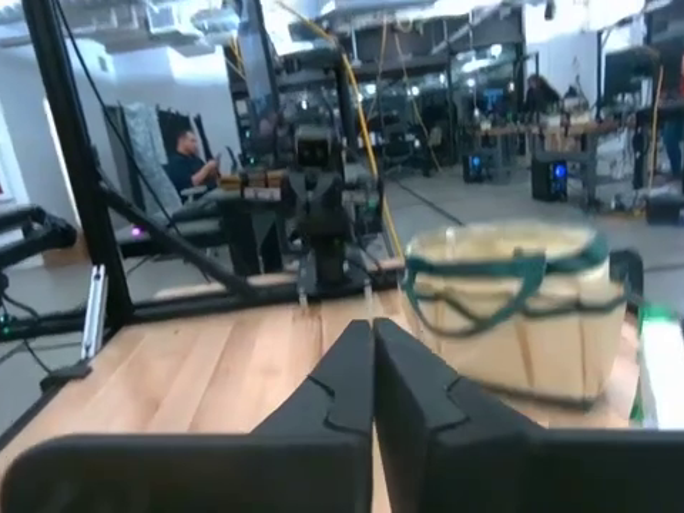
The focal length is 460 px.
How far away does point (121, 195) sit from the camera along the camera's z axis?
716 millimetres

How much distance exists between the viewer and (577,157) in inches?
204.45

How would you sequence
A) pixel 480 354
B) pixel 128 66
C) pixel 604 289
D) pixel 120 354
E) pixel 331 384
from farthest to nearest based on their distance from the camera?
pixel 128 66 > pixel 120 354 > pixel 480 354 > pixel 604 289 > pixel 331 384

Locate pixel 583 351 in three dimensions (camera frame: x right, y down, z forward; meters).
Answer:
(0.204, 0.080, 0.393)

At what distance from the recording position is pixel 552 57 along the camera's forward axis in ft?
17.60

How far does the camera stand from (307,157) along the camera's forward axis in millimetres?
599

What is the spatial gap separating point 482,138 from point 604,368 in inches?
240.64

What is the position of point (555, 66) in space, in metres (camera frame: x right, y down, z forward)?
(2.451, -2.191, 5.362)

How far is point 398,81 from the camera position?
5884 millimetres

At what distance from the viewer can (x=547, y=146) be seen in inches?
215.86

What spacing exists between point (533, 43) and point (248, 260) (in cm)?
542.3

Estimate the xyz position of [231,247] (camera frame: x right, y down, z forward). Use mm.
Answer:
(-307, -26, 1273)

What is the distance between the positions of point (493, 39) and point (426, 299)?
6.09 metres

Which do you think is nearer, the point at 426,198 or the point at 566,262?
the point at 566,262

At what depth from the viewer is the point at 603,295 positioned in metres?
0.38

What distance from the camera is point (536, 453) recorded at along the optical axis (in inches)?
1.53

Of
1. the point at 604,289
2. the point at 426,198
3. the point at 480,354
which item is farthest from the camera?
the point at 426,198

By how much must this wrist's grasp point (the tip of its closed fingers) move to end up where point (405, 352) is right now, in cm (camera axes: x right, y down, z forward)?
(0.4, -0.1, -2.4)

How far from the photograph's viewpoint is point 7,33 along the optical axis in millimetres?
4548

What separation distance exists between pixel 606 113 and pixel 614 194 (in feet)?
2.73

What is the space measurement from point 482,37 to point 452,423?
6.41 metres

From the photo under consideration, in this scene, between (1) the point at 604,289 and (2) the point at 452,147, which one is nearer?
(1) the point at 604,289

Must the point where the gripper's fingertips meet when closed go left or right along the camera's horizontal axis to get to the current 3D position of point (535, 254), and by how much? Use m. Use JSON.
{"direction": "right", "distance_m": 0.153}

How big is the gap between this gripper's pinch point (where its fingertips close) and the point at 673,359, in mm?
159

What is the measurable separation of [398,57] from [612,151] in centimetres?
270.3

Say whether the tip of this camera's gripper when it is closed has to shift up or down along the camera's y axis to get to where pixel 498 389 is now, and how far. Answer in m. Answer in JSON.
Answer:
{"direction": "down", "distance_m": 0.109}

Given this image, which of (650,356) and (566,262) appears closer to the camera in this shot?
(650,356)
